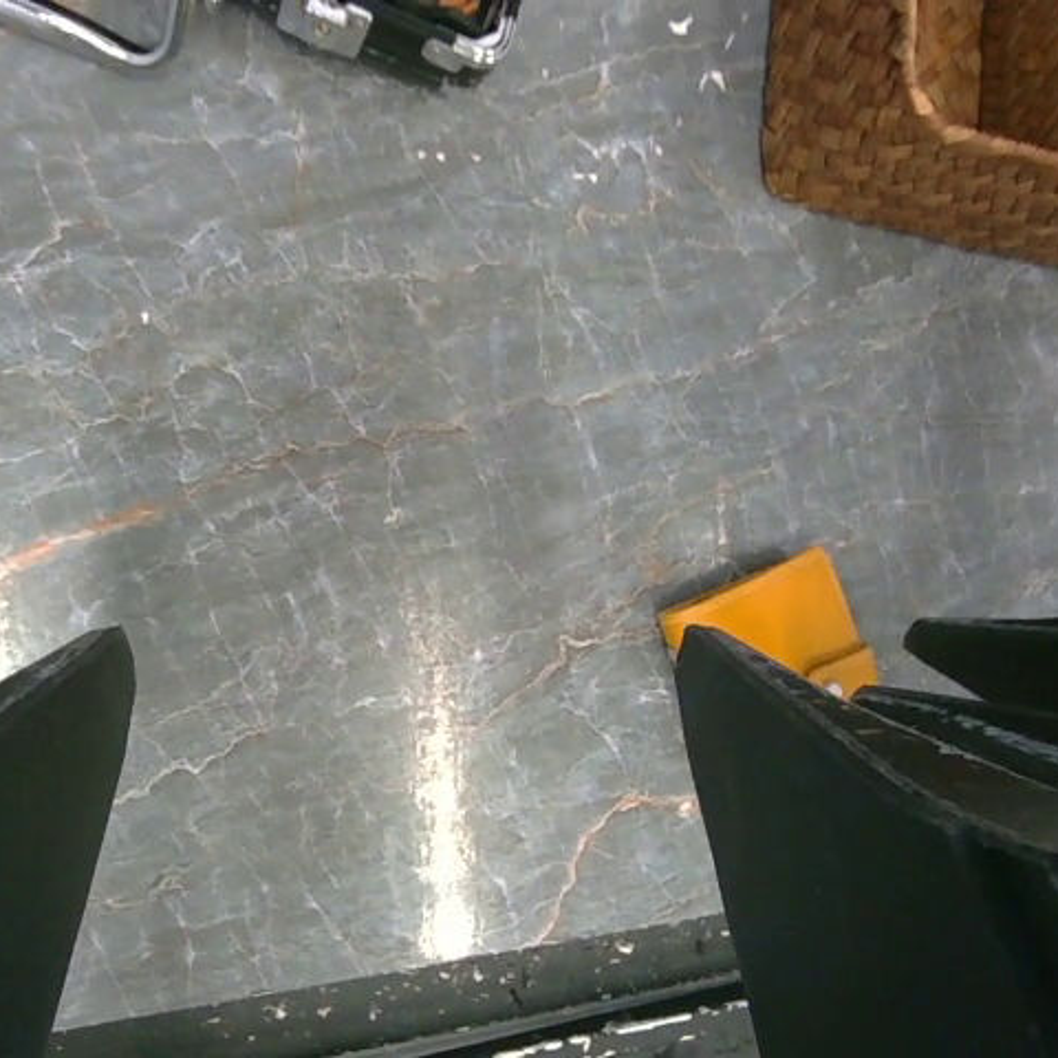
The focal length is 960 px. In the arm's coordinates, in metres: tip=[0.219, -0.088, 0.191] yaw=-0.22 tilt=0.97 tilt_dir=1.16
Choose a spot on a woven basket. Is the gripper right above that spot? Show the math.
Woven basket: at (962, 133)
Going straight down, the gripper lands at: (265, 620)
Error right in the image ≈ 0.219 m
Error up in the image ≈ 0.162 m
Image right, in the arm's axes = (cos(yaw), sin(yaw)) = (cos(-0.22), sin(-0.22)) = (0.976, -0.218)
Image up, in the arm's axes = (-sin(yaw), cos(yaw)) = (0.218, 0.976)
Move = error right × image right + error up × image up = 0.219 × (0.976, -0.218) + 0.162 × (0.218, 0.976) = (0.249, 0.110) m
Target = tip + move = (0.219, -0.088) + (0.249, 0.110) = (0.468, 0.022) m
Length of the move = √(0.249² + 0.110²) = 0.272 m
Lined up (within 0.02 m)? 0.272 ≥ 0.02, so no
